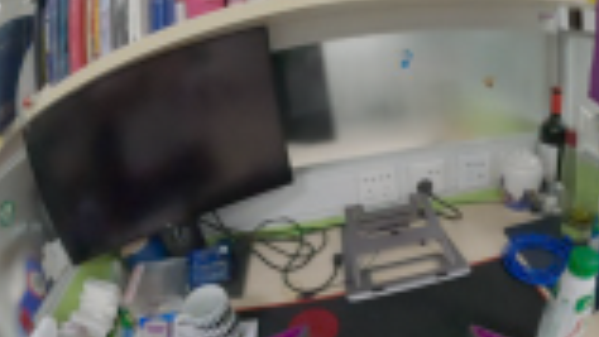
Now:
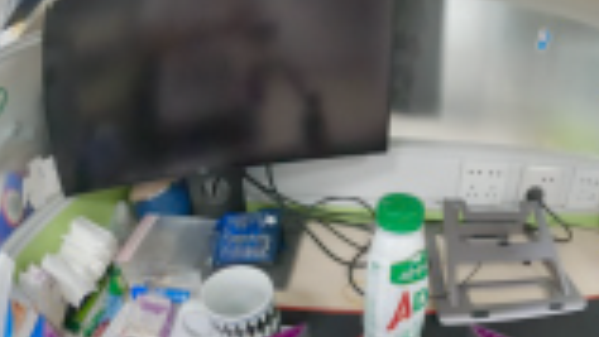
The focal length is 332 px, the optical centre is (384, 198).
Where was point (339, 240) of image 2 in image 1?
[276, 253]
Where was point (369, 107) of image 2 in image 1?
[272, 153]
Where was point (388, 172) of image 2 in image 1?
[302, 194]
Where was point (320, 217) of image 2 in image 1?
[261, 238]
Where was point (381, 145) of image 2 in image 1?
[287, 178]
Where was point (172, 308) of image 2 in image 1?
[168, 326]
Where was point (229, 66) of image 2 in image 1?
[167, 148]
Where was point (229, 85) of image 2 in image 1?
[170, 161]
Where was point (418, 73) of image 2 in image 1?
[308, 113]
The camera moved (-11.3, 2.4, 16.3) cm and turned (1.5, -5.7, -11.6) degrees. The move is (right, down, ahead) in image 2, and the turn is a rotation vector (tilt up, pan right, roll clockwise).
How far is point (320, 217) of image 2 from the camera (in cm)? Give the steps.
Match in image 1: (261, 238)
Lens distortion: too large to triangulate
Depth ≈ 60.6 cm
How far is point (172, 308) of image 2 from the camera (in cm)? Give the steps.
Match in image 1: (168, 326)
Lens distortion: too large to triangulate
Depth ≈ 36.5 cm
